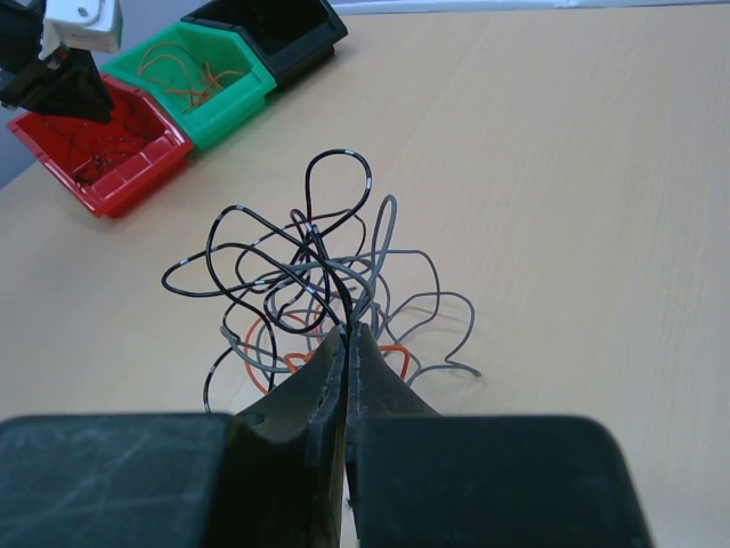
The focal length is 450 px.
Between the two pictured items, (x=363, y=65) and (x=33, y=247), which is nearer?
(x=33, y=247)

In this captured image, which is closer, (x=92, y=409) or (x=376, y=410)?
(x=376, y=410)

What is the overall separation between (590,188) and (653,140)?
73 millimetres

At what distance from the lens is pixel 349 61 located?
0.556 metres

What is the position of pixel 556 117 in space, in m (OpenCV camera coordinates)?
(0.167, -0.142, 0.397)

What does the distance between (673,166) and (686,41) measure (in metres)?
0.180

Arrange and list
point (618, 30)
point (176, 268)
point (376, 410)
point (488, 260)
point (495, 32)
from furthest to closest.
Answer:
point (495, 32) > point (618, 30) > point (176, 268) > point (488, 260) > point (376, 410)

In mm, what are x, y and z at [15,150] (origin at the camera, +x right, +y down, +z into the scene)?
(-487, -176, 617)

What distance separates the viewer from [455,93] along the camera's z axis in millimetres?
458

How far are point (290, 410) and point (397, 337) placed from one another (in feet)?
0.730

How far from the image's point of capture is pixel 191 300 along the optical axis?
36.6cm

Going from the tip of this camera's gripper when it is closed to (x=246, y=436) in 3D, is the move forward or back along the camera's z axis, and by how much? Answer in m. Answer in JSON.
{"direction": "back", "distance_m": 0.112}

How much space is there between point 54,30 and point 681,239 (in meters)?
0.484

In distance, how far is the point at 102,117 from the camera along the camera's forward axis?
459 mm

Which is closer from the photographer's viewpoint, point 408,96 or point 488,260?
point 488,260

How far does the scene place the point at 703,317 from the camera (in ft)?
0.844

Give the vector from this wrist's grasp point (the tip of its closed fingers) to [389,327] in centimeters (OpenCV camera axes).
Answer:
(2.0, 1.4, 15.6)

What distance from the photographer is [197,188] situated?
0.462m

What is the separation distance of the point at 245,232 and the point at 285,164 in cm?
9.2

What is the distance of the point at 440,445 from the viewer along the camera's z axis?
1.27 inches

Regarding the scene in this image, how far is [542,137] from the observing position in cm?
38.6

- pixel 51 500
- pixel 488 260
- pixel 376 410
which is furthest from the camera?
pixel 488 260

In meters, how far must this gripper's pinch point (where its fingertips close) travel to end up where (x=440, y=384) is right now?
0.139

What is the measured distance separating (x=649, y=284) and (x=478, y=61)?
32.2 cm

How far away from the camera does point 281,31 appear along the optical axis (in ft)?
2.047

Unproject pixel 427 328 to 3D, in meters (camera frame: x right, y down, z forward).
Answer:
(0.039, 0.033, 0.297)

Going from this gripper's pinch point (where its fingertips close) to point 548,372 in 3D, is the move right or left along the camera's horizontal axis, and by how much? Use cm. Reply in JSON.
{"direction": "right", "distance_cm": 11.0}
